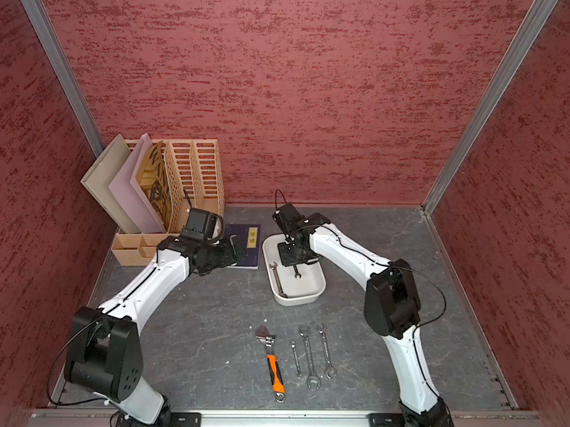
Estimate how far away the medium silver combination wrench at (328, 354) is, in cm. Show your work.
Actual size ~ 13.4 cm
Endpoints: (323, 329), (332, 379)
Size in pixels = sqrt((332 - 323)**2 + (379 - 329)**2) = 51 px
Focal length ~ 320 px
Depth = focal length * actual size / size in pixels = 320 * 13.4 / 51 = 84.1 cm
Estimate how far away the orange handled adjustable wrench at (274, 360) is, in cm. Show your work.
Actual size ~ 20.4 cm
Endpoints: (262, 324), (285, 397)
Size in pixels = sqrt((285 - 262)**2 + (397 - 324)**2) = 77 px
Depth = focal length * actual size / size in pixels = 320 * 20.4 / 77 = 84.8 cm
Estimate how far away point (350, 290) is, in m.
1.00
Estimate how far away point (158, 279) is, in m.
0.54
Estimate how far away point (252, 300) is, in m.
0.98
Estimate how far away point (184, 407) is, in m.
0.79
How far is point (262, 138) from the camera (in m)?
1.04
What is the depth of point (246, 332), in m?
0.91
